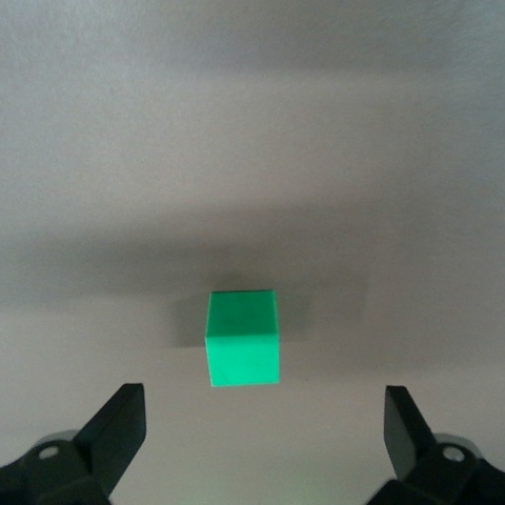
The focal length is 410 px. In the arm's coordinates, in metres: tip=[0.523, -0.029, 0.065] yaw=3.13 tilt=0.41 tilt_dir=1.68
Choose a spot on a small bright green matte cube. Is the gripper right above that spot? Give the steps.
Small bright green matte cube: pixel (243, 339)
Going straight down, the gripper lands at: (265, 367)
Offset right in the picture ≈ -0.009 m
Offset up in the picture ≈ 0.017 m
Picture right, in the arm's axes = (cos(yaw), sin(yaw)) = (cos(3.13), sin(3.13)) = (-1.000, 0.012)
Picture up, in the arm's axes = (-sin(yaw), cos(yaw)) = (-0.012, -1.000)
Move = offset right × picture right + offset up × picture up = -0.009 × (-1.000, 0.012) + 0.017 × (-0.012, -1.000) = (0.009, -0.017) m
Goal = tip + move = (0.523, -0.029) + (0.009, -0.017) = (0.532, -0.046) m
Distance to move = √(0.009² + (-0.017)²) = 0.019 m
Lined up (within 0.02 m)? 0.019 < 0.02, so yes
